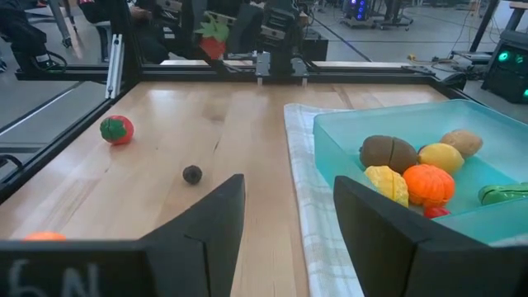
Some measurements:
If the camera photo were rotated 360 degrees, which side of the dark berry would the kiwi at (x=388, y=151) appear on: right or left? Right
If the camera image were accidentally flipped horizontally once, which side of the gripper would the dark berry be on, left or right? Right
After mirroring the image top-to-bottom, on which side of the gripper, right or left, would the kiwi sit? Right
